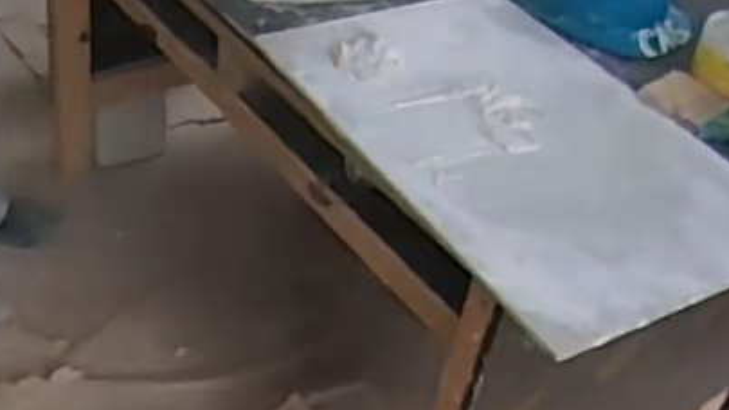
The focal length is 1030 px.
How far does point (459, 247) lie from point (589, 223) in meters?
0.14

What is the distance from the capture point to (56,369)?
5.977 ft

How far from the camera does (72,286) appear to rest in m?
2.00

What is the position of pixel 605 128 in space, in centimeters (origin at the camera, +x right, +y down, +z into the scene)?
(28.4, -9.3, 124.4)

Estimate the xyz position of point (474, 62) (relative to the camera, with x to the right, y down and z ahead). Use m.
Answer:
(0.146, -0.194, 1.389)

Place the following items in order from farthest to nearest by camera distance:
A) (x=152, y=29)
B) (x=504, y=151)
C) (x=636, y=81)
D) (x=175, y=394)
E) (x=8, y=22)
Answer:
(x=8, y=22) > (x=175, y=394) > (x=152, y=29) > (x=636, y=81) > (x=504, y=151)

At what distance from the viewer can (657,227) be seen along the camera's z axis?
1.12 metres

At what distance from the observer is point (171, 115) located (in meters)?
2.31

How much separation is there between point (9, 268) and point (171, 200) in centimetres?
37.9

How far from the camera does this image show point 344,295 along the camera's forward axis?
6.090 feet

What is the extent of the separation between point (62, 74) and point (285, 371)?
0.72 metres

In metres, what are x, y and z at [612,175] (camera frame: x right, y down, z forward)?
(0.271, -0.035, 1.161)

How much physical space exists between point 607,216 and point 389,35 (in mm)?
452

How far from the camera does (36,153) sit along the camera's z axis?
86.75 inches

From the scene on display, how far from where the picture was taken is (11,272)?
1.98 metres

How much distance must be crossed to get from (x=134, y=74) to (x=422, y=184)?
129.6 centimetres

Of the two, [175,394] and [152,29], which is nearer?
[152,29]

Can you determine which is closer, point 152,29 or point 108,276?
point 152,29

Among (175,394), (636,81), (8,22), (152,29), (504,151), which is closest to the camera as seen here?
(504,151)

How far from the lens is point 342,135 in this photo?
1.22m

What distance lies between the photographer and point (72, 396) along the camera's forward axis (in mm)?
1772

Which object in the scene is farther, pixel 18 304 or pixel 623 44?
pixel 18 304

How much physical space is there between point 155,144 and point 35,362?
25.41 inches
